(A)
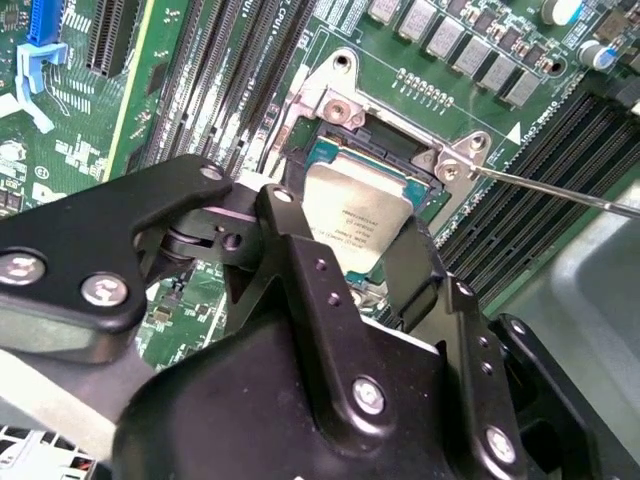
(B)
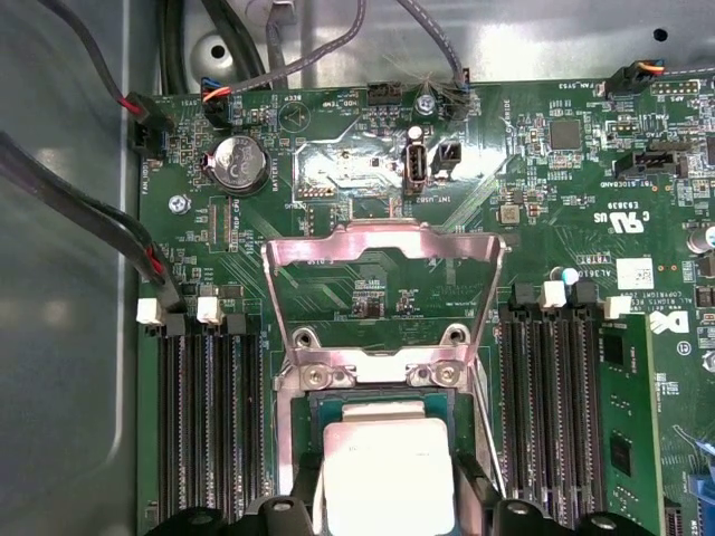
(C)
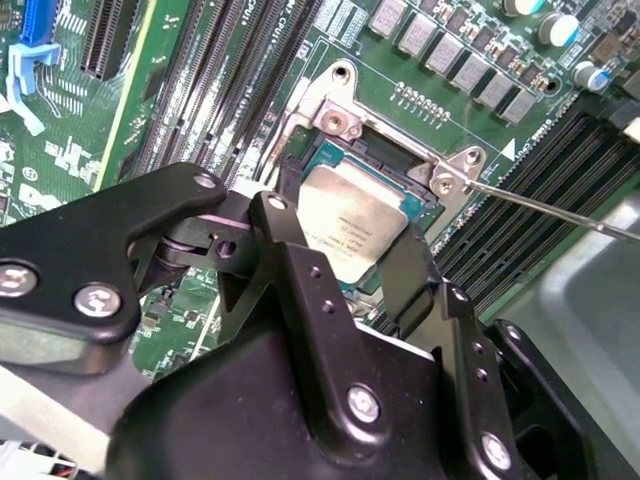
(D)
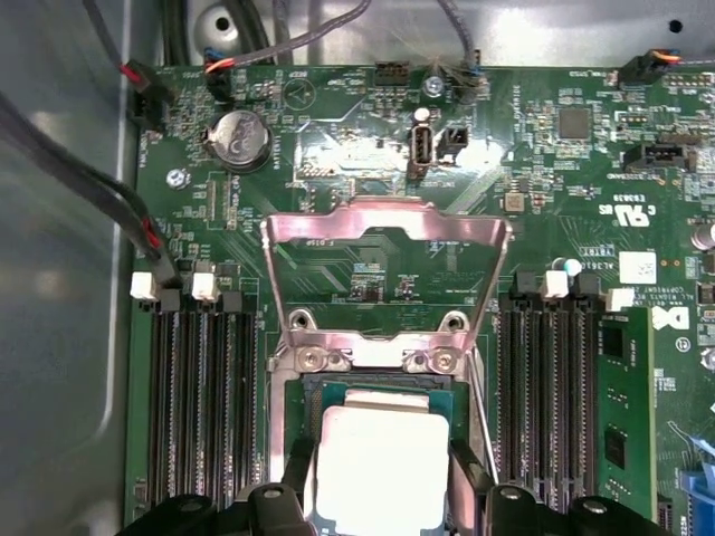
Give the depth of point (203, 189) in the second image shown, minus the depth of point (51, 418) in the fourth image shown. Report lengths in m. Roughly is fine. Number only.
0.04
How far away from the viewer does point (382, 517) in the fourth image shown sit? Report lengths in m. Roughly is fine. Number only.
0.14
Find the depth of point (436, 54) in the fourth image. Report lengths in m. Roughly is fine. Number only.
0.18
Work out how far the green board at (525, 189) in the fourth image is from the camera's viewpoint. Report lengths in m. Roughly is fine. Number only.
0.16
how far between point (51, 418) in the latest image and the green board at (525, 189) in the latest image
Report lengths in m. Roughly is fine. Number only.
0.17
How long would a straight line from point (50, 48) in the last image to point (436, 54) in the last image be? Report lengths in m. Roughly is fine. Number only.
0.13
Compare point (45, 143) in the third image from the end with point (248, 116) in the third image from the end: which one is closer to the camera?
point (45, 143) in the third image from the end
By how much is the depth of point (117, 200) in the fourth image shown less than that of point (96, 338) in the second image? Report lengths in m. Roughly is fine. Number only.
0.03
